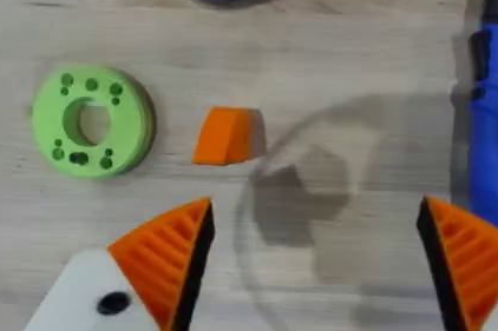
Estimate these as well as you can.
A gripper closing on the green round disc needs an opening of about 9.1 cm.
The image puts the green round disc at a depth of 33.0 cm.
